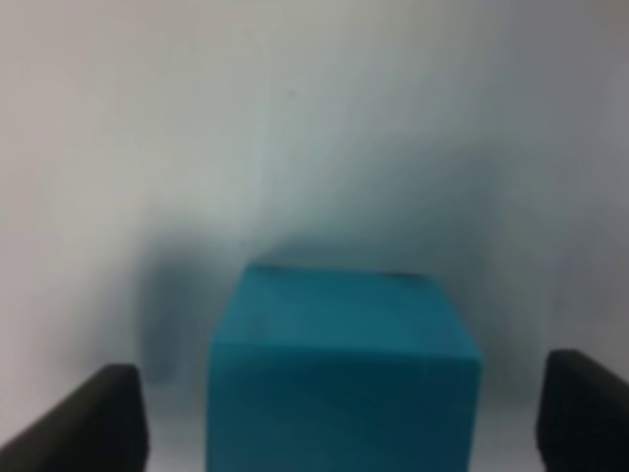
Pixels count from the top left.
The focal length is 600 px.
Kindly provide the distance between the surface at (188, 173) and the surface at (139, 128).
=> 1.3 cm
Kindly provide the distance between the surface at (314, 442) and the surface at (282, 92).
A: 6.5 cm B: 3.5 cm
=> A: 6.5 cm
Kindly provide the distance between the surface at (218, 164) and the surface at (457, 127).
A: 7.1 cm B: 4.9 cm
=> B: 4.9 cm
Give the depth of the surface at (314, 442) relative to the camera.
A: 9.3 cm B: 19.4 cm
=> A: 9.3 cm
